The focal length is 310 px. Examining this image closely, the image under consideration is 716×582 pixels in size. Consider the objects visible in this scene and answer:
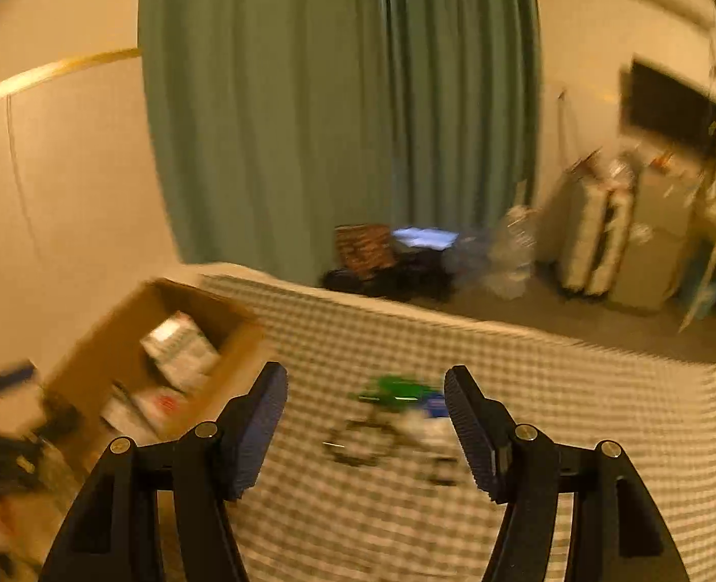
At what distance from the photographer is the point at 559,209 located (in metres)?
1.522

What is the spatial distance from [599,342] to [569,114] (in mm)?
1222

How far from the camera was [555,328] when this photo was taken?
1248mm

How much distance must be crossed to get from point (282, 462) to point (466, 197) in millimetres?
1866

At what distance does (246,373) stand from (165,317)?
21.1 centimetres

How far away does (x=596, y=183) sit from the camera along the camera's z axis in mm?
1098

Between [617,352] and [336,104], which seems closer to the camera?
[617,352]

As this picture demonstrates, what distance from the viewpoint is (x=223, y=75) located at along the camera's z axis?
64.7 centimetres

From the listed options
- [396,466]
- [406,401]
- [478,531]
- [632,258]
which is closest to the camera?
[478,531]

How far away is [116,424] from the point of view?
0.857 ft

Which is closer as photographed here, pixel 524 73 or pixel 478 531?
pixel 478 531

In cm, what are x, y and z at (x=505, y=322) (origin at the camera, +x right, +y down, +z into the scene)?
(67.9, 14.9, 132.2)

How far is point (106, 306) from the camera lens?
19.44 inches

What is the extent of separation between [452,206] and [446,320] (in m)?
1.610

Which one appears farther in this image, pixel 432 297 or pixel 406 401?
pixel 432 297

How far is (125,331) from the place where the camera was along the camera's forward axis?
34.0cm

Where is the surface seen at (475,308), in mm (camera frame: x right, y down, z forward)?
(560, 85, 1414)

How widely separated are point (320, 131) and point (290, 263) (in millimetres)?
554

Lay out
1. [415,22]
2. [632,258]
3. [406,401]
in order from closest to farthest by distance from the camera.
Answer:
[406,401] < [632,258] < [415,22]

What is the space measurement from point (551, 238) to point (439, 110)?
1.026 metres

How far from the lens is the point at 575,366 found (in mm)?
366

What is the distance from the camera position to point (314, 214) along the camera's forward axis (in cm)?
126.0

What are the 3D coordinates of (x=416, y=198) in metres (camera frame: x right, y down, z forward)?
(0.378, -0.600, 1.951)
